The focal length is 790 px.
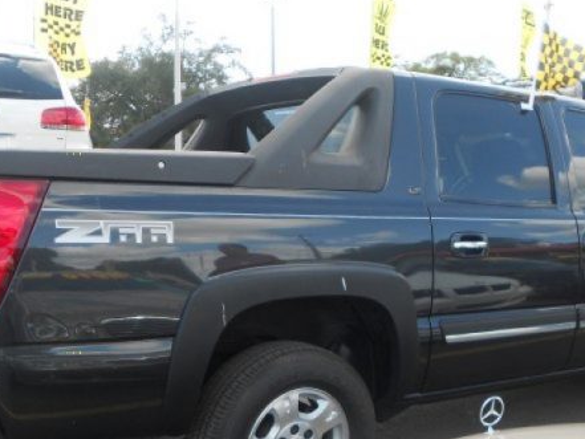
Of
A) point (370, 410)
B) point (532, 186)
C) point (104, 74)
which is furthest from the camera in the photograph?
point (104, 74)

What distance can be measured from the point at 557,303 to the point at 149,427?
2.13 m

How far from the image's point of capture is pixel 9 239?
8.55 feet

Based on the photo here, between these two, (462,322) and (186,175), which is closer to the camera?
(186,175)

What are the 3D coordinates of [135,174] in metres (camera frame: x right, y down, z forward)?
(-0.54, -0.15, 2.79)

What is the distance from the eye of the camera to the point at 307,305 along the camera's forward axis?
3.25 meters

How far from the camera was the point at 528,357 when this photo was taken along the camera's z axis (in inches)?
149

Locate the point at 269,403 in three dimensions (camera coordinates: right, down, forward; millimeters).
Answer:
(-85, 699, 2960)

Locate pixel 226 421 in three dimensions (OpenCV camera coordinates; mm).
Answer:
(-243, 740, 2864)

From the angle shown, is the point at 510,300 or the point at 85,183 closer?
the point at 85,183

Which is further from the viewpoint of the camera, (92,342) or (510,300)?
(510,300)

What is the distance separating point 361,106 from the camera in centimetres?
348

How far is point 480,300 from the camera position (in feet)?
11.7

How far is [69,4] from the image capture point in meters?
13.4

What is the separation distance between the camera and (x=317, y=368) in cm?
305

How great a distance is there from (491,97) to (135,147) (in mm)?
1926

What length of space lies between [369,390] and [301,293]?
77 centimetres

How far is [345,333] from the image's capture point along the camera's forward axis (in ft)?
11.6

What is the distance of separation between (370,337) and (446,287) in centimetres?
40

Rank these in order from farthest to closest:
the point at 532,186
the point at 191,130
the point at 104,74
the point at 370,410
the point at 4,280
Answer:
the point at 104,74
the point at 191,130
the point at 532,186
the point at 370,410
the point at 4,280

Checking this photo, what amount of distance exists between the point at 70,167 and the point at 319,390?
4.11 feet

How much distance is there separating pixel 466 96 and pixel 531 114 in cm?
45

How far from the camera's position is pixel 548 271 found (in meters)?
3.82
